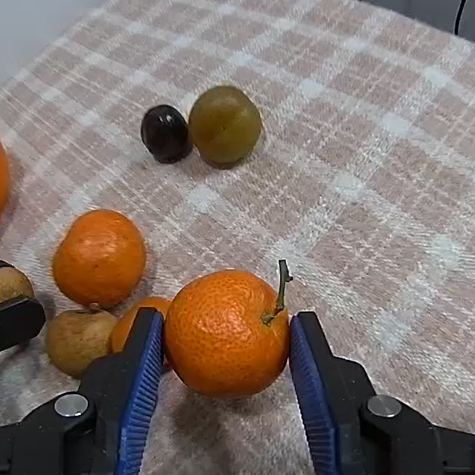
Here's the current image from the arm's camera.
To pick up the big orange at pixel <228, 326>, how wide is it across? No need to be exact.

3 cm

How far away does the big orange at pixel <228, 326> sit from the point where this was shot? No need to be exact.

11 cm

